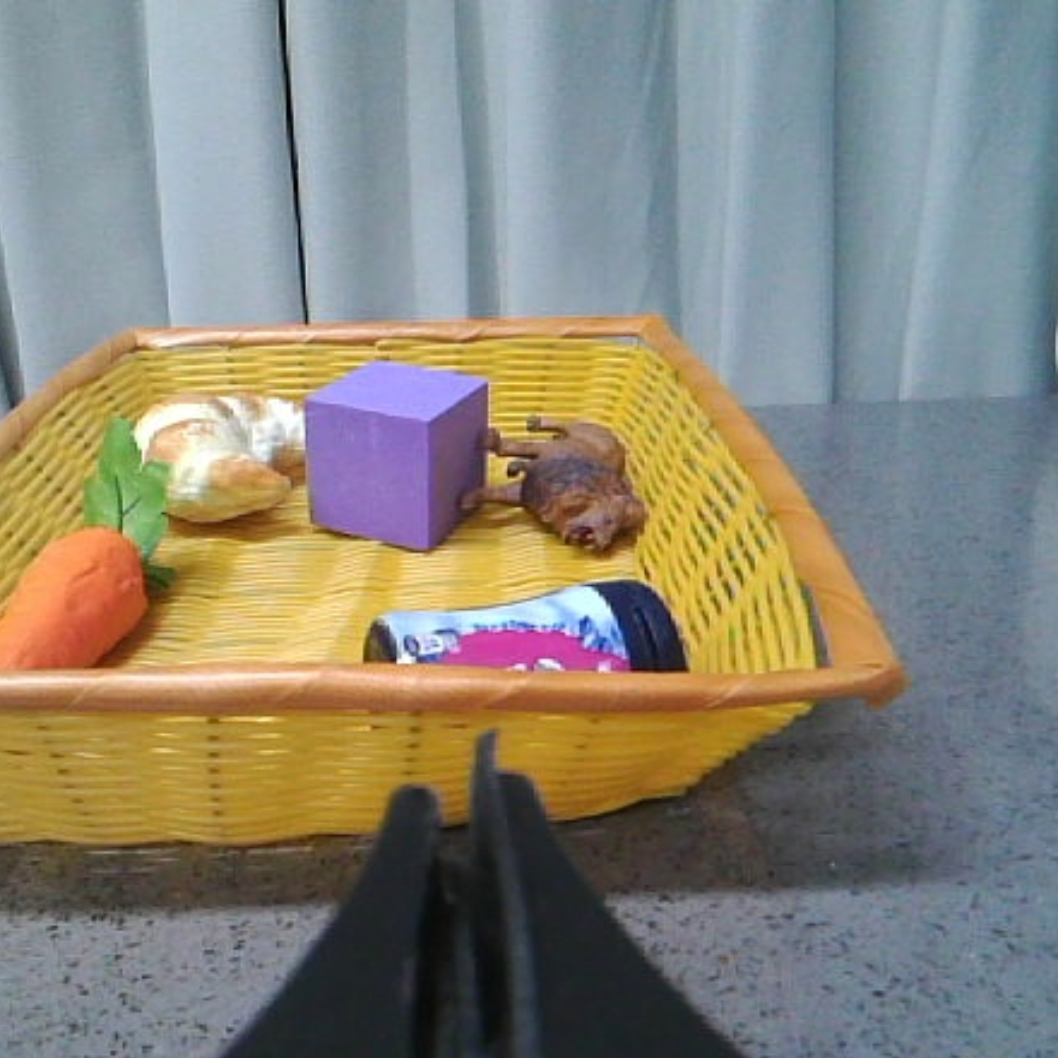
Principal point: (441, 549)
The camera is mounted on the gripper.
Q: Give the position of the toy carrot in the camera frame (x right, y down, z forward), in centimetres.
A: (-11.8, 1.7, 38.6)
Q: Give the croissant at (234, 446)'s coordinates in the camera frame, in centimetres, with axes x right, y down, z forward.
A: (-9.1, -4.5, 51.9)
